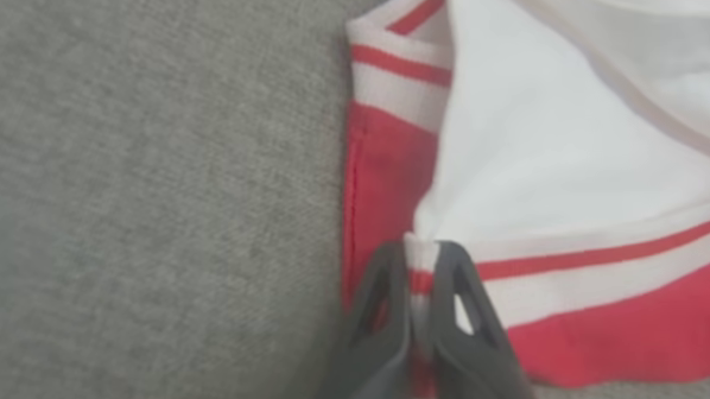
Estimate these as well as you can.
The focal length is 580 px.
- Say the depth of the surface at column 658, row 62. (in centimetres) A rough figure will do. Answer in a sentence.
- The surface at column 658, row 62 has a depth from the camera of 13cm.
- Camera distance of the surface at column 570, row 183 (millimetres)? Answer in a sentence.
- The distance between the lens and the surface at column 570, row 183 is 122mm.
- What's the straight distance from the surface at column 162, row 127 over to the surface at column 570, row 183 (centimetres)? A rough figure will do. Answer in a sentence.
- The estimated distance from the surface at column 570, row 183 to the surface at column 162, row 127 is 8cm.
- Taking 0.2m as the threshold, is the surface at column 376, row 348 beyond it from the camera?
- No
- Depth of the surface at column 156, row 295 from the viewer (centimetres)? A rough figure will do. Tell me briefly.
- The surface at column 156, row 295 sits 9cm from the camera.
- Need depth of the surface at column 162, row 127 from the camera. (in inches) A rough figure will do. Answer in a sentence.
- The distance from the camera to the surface at column 162, row 127 is 4in.
